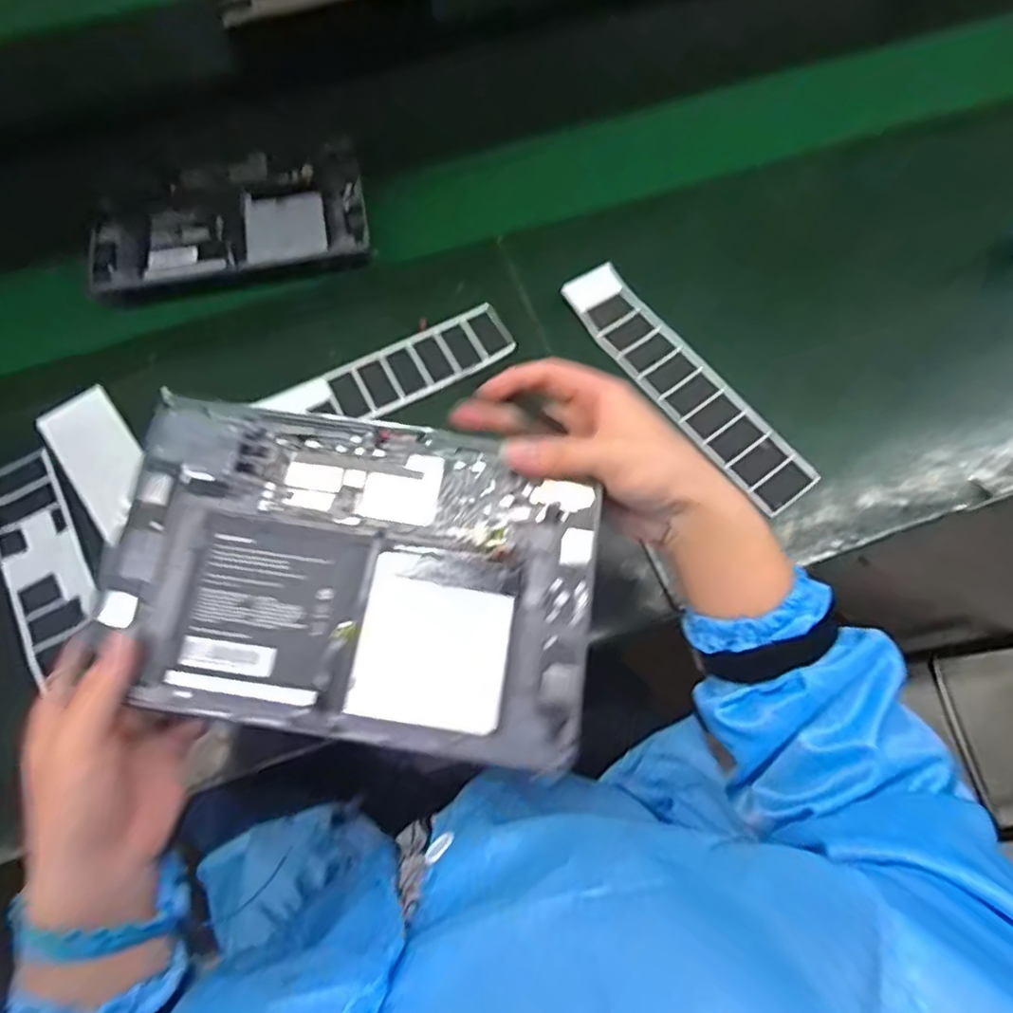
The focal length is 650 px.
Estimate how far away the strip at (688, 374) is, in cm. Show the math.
Edges: (576, 277), (796, 498)
Actual size ~ 27.3 cm
Size in pixels = sqrt((796 - 576)**2 + (498 - 277)**2) = 312 px
Distance = focal length * actual size / size in pixels = 650 * 27.3 / 312 = 56.9 cm
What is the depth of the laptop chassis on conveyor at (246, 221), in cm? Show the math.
Edges: (87, 252), (365, 200)
Actual size ~ 27.6 cm
Size in pixels = sqrt((365 - 87)**2 + (252 - 200)**2) = 283 px
Distance = focal length * actual size / size in pixels = 650 * 27.6 / 283 = 63.4 cm
